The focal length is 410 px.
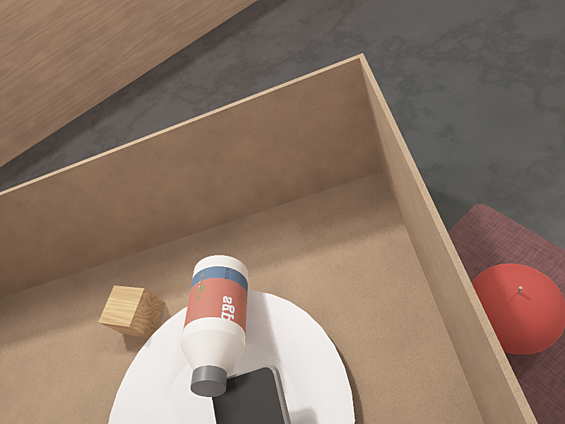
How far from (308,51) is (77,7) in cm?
39.2

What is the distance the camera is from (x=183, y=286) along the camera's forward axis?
50.3 cm

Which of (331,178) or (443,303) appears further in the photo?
(331,178)

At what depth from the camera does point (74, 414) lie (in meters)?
0.458

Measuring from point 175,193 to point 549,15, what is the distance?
54.3 cm

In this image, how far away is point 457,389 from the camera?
35.4 centimetres

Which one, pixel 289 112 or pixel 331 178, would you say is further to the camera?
pixel 331 178

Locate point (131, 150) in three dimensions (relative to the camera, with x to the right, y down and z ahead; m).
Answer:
(-0.151, -0.062, 0.413)

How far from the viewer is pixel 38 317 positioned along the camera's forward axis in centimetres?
55.2

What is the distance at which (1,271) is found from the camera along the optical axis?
1.789 feet

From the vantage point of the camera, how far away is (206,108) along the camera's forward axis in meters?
0.686

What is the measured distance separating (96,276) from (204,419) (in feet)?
0.852

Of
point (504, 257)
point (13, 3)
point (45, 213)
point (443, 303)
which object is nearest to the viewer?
point (443, 303)

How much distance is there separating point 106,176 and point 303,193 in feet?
0.739

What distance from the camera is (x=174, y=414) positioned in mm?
417

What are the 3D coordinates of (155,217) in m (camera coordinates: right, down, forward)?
(-0.155, 0.006, 0.504)

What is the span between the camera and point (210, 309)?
0.375 m

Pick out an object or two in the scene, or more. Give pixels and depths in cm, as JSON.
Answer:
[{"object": "block", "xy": [132, 311], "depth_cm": 45.3}]
